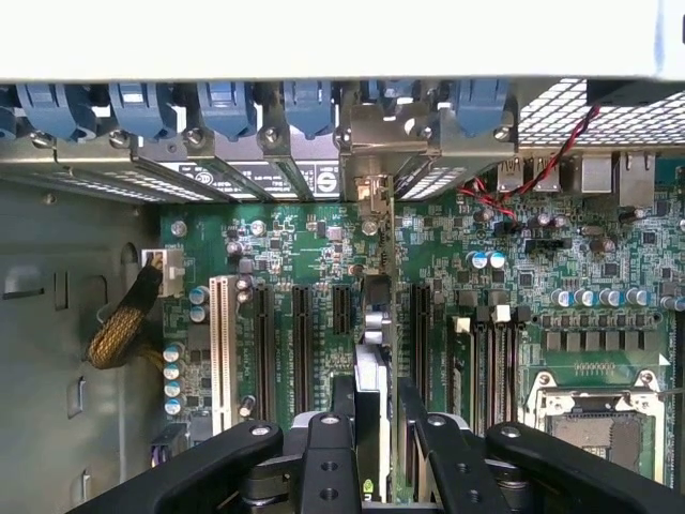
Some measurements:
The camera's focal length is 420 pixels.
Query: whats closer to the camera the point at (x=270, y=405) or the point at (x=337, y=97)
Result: The point at (x=337, y=97)
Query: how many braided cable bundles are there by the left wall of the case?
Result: there's one braided cable bundle there.
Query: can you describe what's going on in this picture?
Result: this is a look inside an open computer case, with a circuit board full of slots, connectors and small components. a black gripper reaches in from the bottom, around a card standing upright in the middle. a metal case wall with a bundled cable is on the left, and a row of plastic clips runs along the top.
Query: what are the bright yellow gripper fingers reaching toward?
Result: the gripper fingers are actually black, and they're reaching toward the upright card in the middle.
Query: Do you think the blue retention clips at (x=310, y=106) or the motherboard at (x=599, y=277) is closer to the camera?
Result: The blue retention clips
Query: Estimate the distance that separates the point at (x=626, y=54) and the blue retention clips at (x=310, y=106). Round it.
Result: 6 centimetres
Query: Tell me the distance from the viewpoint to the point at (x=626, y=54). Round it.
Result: 7 centimetres
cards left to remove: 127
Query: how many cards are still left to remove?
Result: there are 127 cards left to remove.
